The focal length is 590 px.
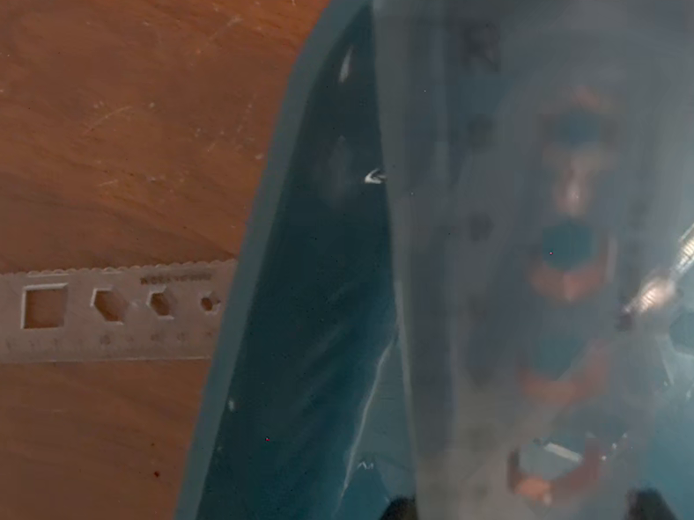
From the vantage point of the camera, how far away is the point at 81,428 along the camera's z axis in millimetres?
277

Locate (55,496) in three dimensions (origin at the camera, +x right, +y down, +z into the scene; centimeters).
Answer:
(-10.6, 8.4, 29.7)

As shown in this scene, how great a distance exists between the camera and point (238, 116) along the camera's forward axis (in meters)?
0.200

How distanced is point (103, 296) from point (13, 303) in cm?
4.1

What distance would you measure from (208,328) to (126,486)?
0.263 ft

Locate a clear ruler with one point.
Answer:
(547,229)

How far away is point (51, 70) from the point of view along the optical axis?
0.227 m

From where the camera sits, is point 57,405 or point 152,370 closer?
point 152,370

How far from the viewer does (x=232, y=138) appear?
0.203m

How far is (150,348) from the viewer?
248mm

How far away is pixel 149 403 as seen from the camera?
0.843 ft

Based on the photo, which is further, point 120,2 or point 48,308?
point 48,308

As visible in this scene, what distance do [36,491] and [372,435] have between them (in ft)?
0.508

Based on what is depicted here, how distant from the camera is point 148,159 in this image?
22.1cm

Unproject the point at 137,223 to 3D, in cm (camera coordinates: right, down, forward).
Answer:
(-6.5, -1.4, 23.2)

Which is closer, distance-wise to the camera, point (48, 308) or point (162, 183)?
point (162, 183)

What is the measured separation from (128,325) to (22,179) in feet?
0.196

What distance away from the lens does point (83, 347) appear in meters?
0.262
